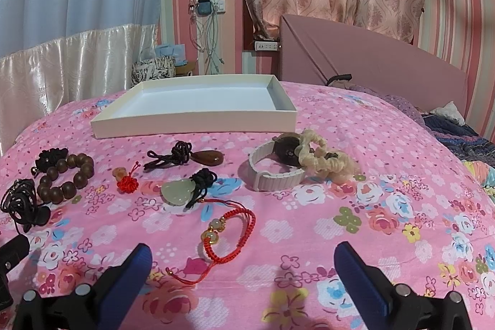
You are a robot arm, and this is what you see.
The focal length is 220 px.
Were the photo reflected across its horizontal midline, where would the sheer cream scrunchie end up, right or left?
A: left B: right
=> B: right
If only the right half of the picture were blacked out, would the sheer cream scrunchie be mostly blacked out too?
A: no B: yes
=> B: yes
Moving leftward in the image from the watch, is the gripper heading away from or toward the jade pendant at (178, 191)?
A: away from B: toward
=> B: toward
